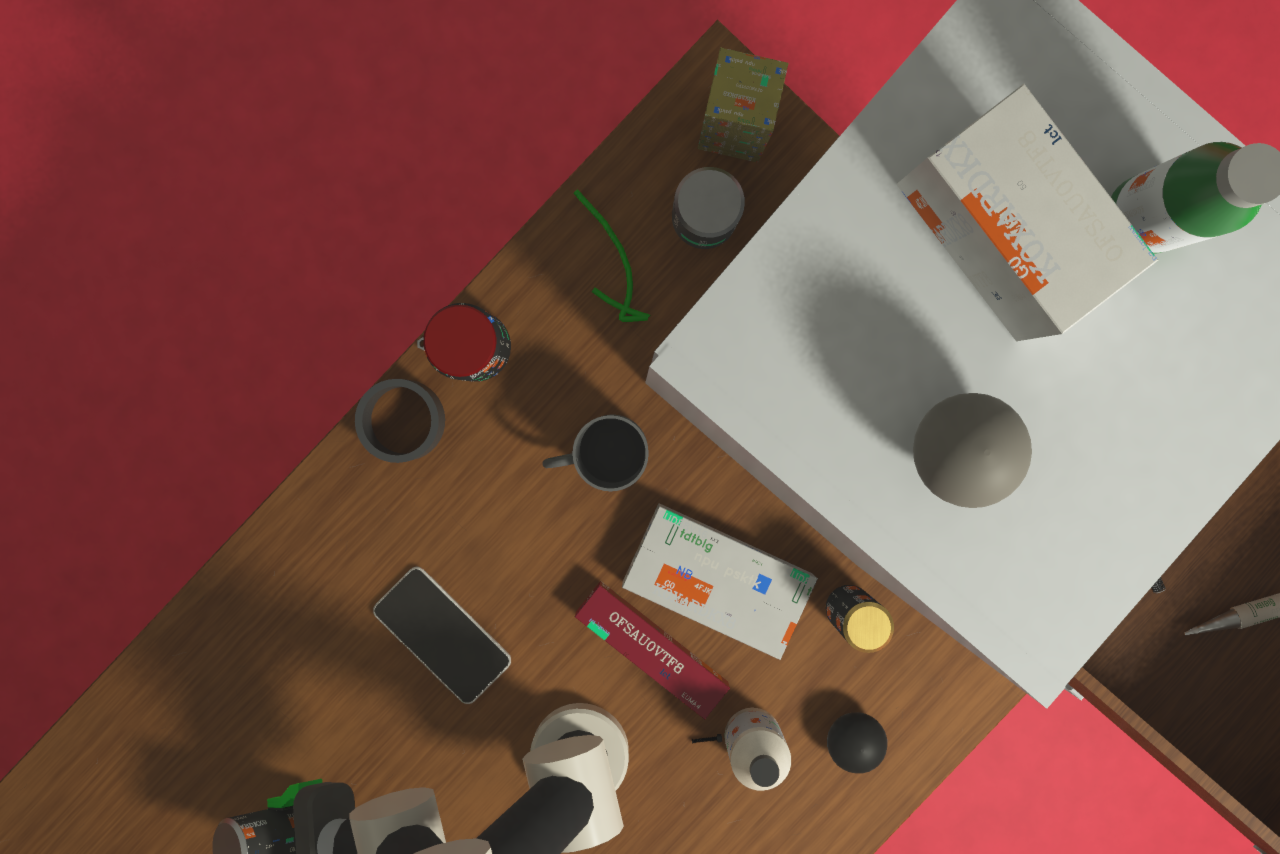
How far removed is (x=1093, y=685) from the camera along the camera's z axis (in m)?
0.830

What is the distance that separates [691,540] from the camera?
4.660 feet

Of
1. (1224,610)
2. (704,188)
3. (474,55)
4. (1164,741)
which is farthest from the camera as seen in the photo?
(474,55)

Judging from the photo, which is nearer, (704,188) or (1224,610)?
(1224,610)

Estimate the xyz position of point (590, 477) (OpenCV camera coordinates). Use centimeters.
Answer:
(-5.4, 5.5, 141.6)

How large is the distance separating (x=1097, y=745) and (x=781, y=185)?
117.1 cm

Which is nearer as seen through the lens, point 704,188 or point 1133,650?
point 1133,650

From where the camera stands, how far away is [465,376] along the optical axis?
52.62 inches

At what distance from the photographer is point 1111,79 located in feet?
2.546

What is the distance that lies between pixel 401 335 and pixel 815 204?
4.575ft

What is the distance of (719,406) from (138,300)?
1571 mm

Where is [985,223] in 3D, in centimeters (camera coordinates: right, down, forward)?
(18.5, -10.9, 69.1)

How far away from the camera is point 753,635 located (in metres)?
1.422

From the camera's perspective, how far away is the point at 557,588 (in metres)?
1.467

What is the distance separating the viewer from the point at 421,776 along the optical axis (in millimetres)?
1471

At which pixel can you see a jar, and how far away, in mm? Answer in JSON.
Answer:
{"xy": [466, 343], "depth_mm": 1324}

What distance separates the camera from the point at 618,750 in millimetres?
1435

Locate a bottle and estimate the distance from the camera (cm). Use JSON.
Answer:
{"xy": [757, 749], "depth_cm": 134.6}

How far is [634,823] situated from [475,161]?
1.100 metres
